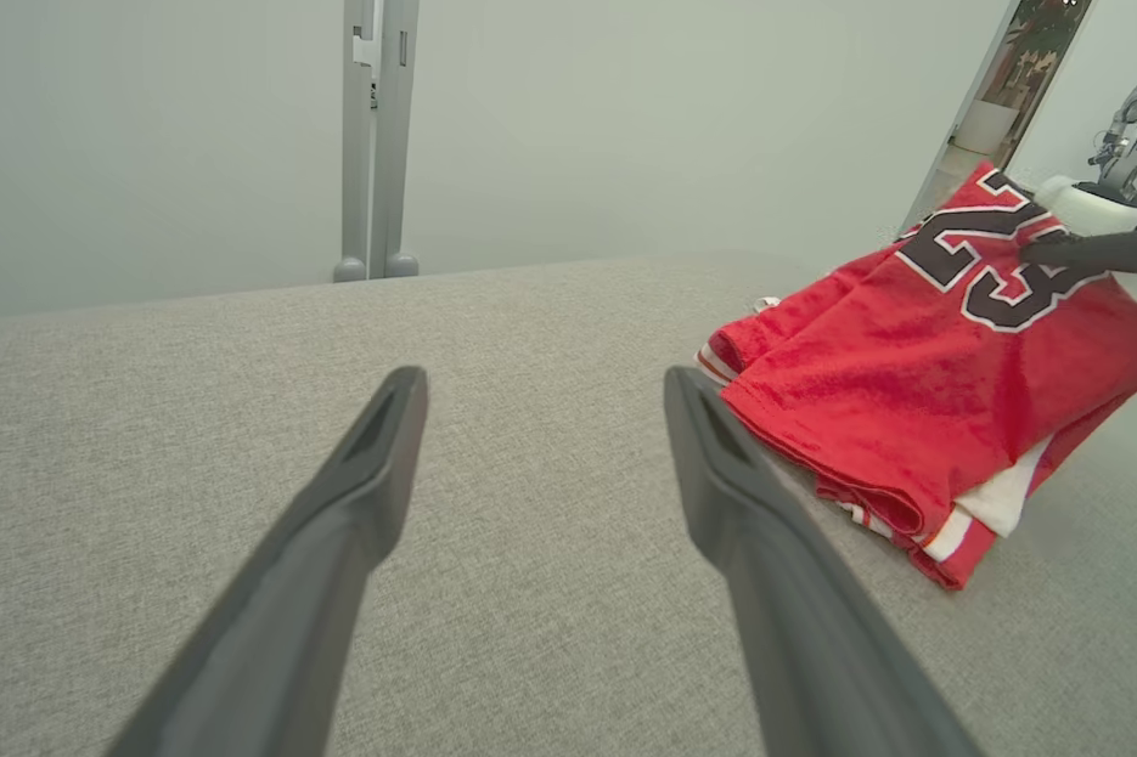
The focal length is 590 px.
[INFO] the garment near (x=917, y=359) width (real): 19.2 centimeters
[INFO] depth at the garment near (x=917, y=359): 31.9 centimeters
